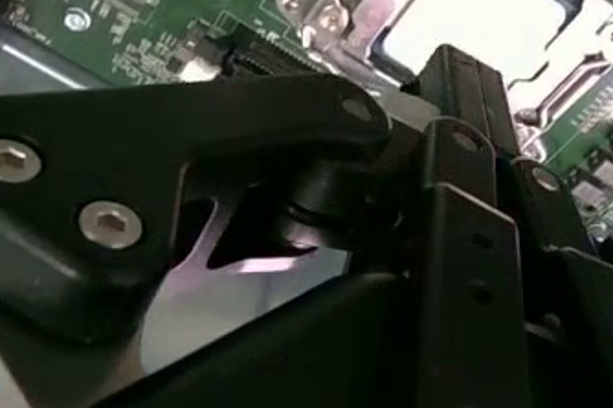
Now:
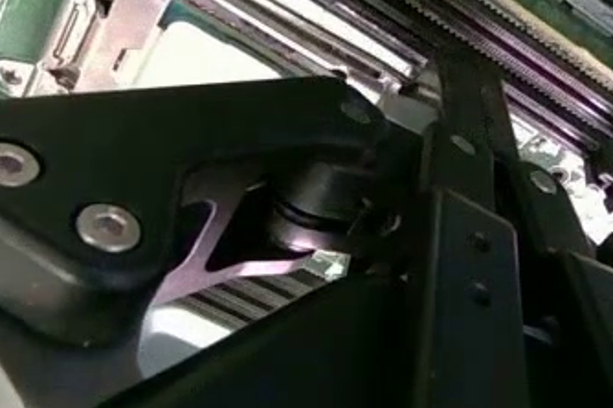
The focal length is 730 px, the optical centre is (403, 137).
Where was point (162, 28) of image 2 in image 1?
out of view
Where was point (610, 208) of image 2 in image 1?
out of view
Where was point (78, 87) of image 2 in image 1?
[358, 7]
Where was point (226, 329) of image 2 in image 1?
hidden
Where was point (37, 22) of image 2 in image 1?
out of view
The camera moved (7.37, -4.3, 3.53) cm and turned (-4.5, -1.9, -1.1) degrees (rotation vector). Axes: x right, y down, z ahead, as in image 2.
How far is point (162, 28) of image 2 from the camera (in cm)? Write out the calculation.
Same point in image 1: out of view, so can't triangulate
Estimated depth: about 16.1 cm
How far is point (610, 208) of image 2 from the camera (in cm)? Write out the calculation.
Same point in image 1: out of view, so can't triangulate
Estimated depth: about 16.6 cm
